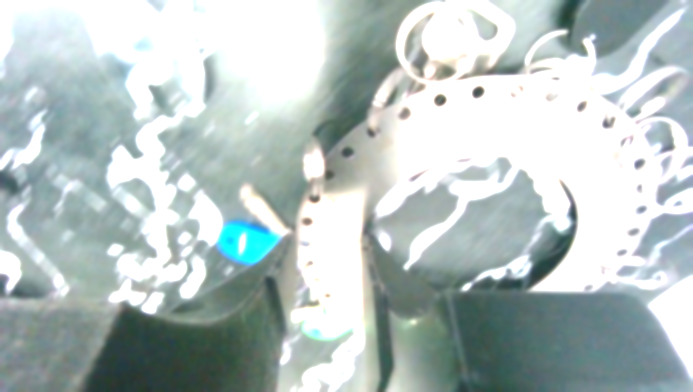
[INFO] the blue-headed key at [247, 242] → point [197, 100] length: 3in.
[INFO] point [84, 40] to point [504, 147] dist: 6in.
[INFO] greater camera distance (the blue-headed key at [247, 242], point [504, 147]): The blue-headed key at [247, 242].
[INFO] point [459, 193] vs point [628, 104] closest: Point [628, 104].
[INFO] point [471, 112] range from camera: 5in.
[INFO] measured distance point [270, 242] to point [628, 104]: 6in.
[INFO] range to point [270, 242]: 7in.
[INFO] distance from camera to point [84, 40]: 5in.
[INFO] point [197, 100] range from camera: 5in.
